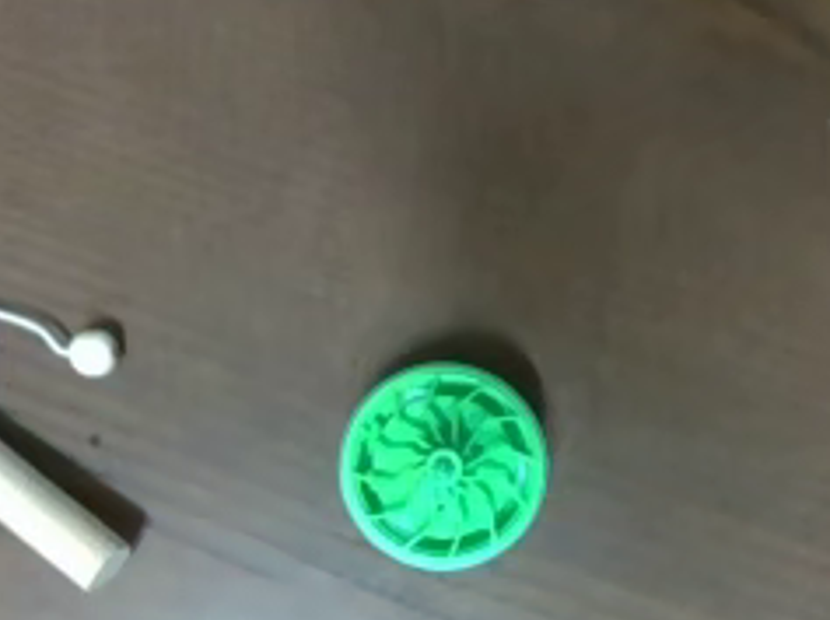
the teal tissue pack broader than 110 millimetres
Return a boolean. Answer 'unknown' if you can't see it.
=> unknown
